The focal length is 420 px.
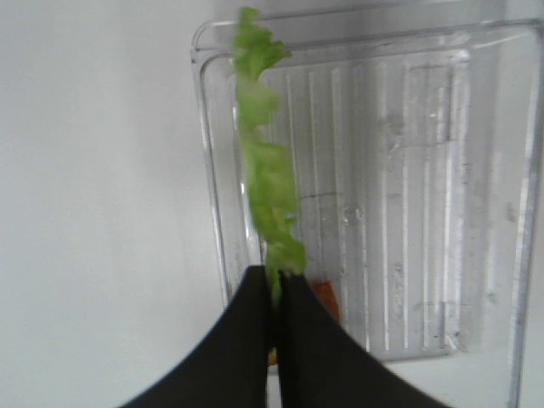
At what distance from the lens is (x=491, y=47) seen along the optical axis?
0.203 metres

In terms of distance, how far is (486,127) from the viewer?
0.213 m

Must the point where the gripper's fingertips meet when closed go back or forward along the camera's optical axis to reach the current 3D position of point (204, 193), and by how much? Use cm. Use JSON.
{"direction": "forward", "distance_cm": 9.9}

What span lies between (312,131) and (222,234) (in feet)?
0.238

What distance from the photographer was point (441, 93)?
0.208 m

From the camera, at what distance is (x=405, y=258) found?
0.761ft

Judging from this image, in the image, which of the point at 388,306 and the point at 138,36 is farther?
the point at 388,306

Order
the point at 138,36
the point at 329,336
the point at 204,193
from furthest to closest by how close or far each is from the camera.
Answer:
1. the point at 204,193
2. the point at 138,36
3. the point at 329,336

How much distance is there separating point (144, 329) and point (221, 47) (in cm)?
16.0

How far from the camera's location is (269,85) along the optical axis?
20.6cm

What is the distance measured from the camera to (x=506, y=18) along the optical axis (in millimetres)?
200

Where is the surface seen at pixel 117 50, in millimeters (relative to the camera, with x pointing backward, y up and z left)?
(-199, 64, 72)

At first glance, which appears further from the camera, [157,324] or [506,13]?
[157,324]

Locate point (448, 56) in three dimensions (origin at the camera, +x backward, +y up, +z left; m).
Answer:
(-0.203, 0.062, -0.085)

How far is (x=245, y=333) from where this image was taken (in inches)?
3.22

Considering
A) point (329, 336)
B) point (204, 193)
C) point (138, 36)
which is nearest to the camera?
point (329, 336)

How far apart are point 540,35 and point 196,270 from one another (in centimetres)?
20.9

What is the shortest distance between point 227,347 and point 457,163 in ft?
0.589

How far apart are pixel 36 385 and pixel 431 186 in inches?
9.85

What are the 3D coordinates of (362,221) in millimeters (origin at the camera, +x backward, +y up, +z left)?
(-226, -20, -49)

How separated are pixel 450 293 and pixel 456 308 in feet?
0.034

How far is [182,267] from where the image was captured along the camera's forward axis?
230 mm

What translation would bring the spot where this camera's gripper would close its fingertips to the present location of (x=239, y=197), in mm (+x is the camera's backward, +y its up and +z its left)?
(-100, 25, 16)

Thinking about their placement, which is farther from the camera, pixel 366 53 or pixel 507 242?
pixel 507 242

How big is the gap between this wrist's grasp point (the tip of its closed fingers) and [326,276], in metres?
0.119

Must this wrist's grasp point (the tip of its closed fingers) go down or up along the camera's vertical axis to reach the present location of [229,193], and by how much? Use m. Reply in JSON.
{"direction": "up", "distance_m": 0.027}

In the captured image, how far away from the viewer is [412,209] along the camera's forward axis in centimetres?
22.5
